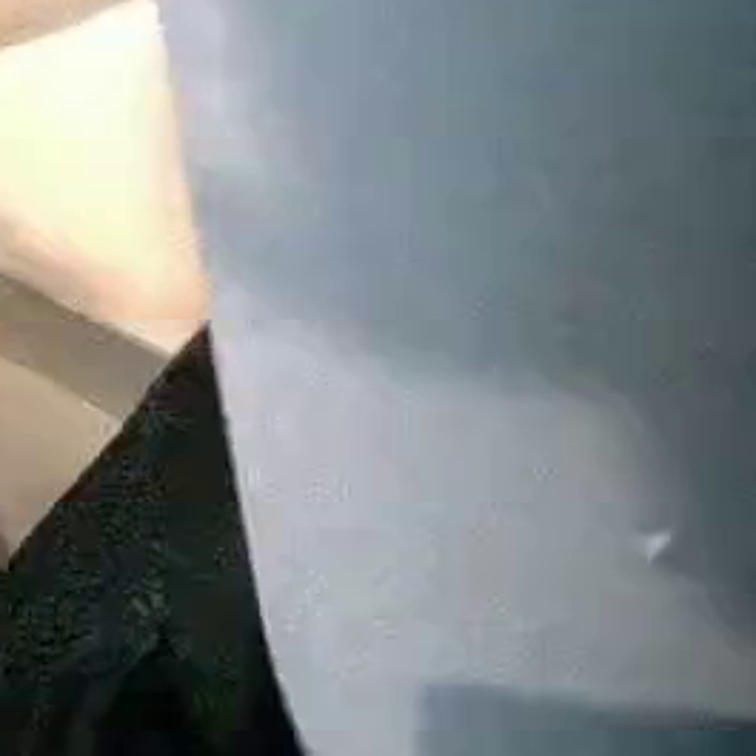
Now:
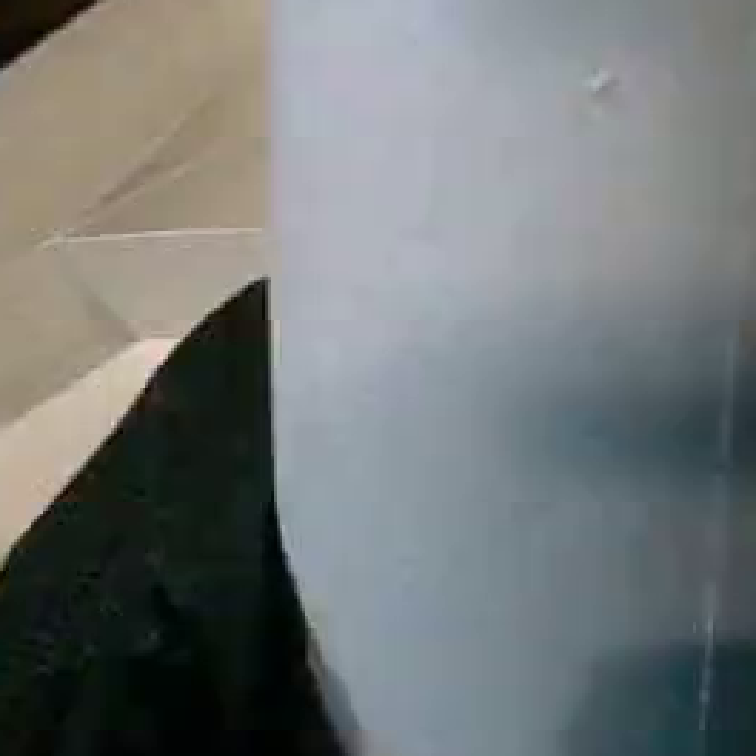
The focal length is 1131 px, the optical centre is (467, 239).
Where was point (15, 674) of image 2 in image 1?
on the gripper
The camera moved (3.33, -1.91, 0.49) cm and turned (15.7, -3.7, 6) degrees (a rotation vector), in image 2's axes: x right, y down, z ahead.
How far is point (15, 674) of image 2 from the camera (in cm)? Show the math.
Match in image 1: it moves with the camera, so can't triangulate
Depth ≈ 6.0 cm
